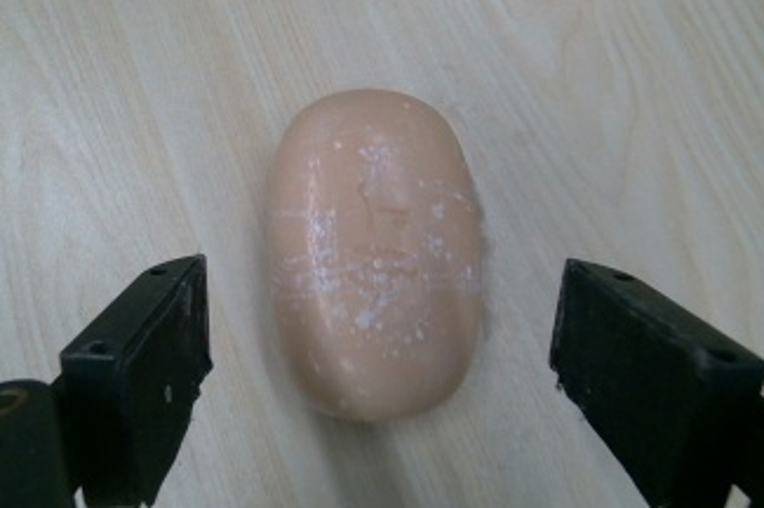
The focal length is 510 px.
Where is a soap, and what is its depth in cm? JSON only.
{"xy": [374, 250], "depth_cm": 13.1}
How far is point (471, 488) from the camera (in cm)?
14.8
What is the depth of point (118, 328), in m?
0.069
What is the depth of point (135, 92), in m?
0.162
